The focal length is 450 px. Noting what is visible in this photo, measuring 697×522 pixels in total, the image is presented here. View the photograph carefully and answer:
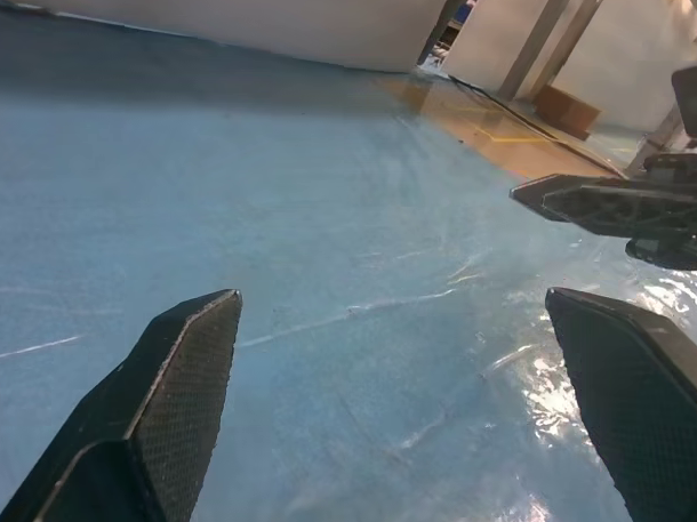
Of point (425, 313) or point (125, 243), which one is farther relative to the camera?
point (425, 313)

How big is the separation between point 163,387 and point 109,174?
26.0 cm

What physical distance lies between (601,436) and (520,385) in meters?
0.170

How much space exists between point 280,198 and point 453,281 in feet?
0.446

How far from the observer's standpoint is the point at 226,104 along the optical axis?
1.465 ft

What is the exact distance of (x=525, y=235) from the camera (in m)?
0.418

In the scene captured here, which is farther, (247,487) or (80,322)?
(80,322)

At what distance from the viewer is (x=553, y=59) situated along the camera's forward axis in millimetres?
960

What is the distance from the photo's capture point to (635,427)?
73 millimetres

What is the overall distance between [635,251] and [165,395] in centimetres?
26.4

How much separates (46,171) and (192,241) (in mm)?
100

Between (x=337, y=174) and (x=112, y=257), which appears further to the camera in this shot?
(x=337, y=174)

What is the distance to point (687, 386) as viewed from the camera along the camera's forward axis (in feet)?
0.207

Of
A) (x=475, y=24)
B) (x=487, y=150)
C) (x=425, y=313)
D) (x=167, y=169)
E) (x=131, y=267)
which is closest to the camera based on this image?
(x=131, y=267)

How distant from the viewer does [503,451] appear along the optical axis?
0.204 metres

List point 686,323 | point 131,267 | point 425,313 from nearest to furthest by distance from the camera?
point 131,267 < point 425,313 < point 686,323

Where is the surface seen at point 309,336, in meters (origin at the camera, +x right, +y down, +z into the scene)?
(-0.019, 0.037, 0.224)

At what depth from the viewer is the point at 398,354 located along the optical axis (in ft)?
0.767

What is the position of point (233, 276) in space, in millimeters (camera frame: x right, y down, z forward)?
(-61, 9, 243)

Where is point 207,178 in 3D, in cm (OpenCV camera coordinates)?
(-9.9, -5.8, 31.7)

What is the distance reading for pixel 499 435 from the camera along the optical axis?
8.29 inches

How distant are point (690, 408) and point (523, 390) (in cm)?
19.2

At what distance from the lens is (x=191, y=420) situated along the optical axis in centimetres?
7.6
